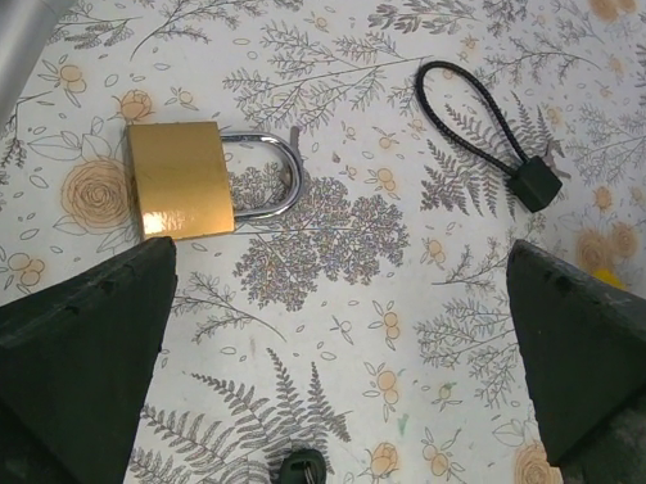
left or right from the fingertips to the padlock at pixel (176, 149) ... Left.
forward gap from the gripper tips along the gripper's pointing direction to the padlock ... 13 cm.
